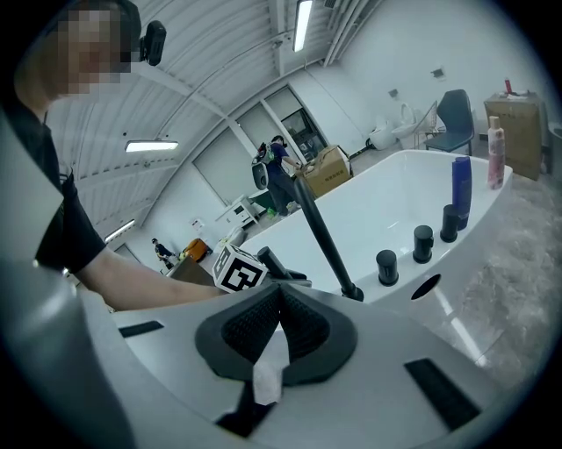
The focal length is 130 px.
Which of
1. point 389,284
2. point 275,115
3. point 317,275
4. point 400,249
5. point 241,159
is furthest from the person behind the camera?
point 241,159

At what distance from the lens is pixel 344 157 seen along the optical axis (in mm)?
1963

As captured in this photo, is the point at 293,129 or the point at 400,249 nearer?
the point at 400,249

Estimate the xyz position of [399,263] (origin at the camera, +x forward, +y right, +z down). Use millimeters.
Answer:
(279, 304, 110)

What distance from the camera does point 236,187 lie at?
3408 mm

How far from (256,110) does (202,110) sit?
1.30 meters

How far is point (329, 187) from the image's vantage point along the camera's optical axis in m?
2.26

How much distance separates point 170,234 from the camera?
391.8cm

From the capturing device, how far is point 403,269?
260 mm

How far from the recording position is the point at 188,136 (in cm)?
239.0

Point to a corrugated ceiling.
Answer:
[219,53]

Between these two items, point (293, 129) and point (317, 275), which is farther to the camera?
point (293, 129)

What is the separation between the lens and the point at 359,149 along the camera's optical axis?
2.90m

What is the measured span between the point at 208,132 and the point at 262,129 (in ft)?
4.30

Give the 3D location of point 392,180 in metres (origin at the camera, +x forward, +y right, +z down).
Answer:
(0.742, 0.746, -0.287)

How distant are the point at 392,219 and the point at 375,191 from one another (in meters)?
0.25

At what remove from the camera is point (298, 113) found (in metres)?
2.74

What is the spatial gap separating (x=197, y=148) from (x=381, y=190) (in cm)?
404.2
